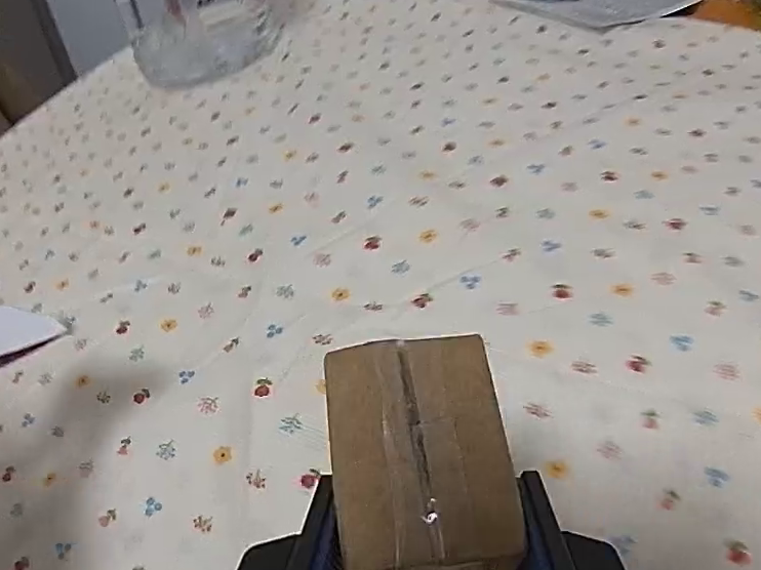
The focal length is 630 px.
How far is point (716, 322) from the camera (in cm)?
23.3
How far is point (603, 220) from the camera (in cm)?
28.1
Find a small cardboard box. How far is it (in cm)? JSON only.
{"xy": [427, 505], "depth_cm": 10.0}
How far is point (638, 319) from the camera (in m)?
0.239
